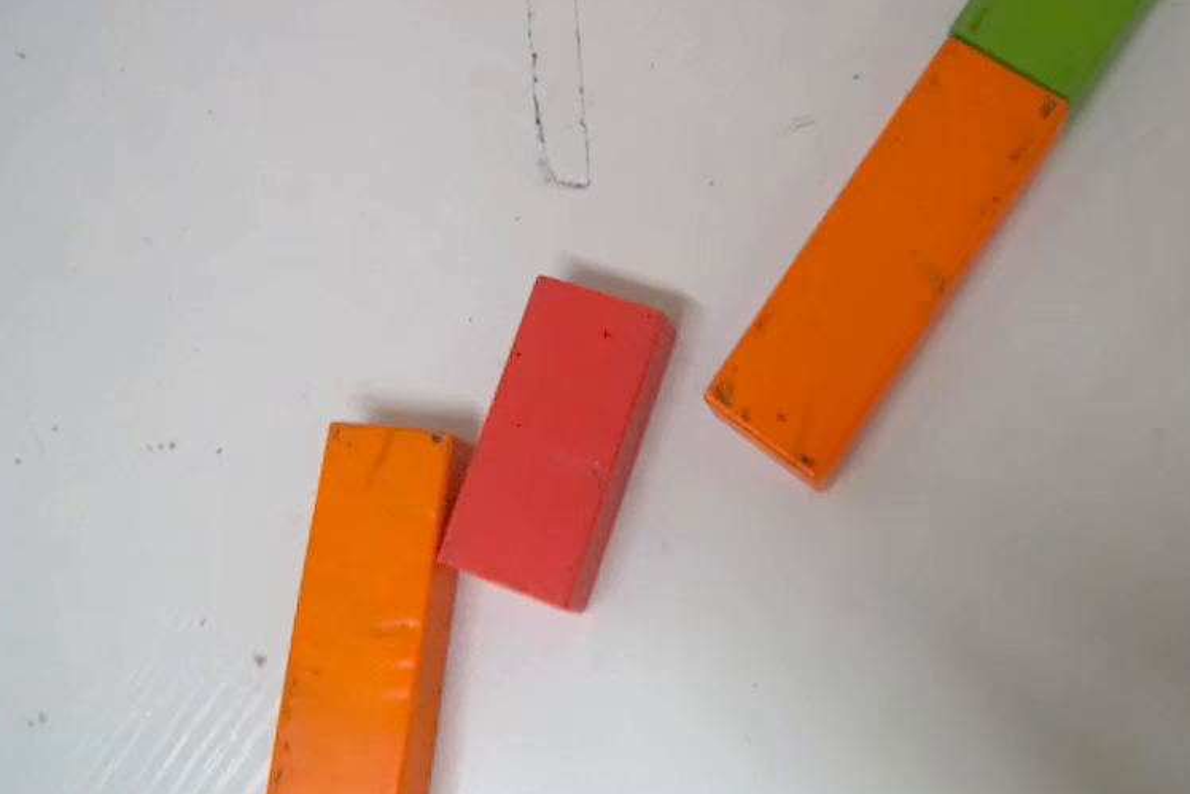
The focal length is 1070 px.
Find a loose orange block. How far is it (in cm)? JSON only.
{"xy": [363, 659], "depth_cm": 21.6}
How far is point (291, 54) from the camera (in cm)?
27.2
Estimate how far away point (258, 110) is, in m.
0.270
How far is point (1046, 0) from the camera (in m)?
0.225
